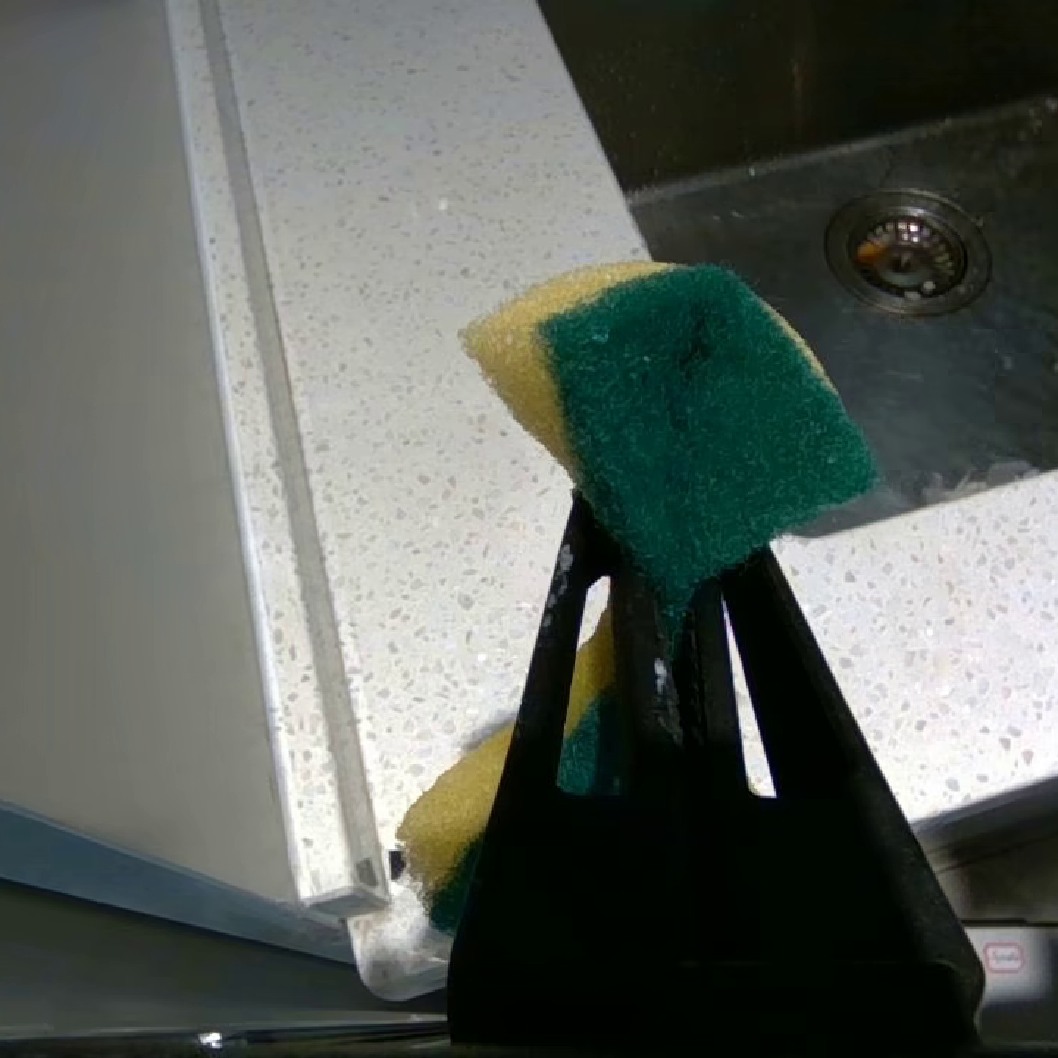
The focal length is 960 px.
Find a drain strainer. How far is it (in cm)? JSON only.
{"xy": [907, 252], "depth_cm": 66.8}
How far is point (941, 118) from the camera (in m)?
0.710
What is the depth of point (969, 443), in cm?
60.1
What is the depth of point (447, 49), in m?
0.439
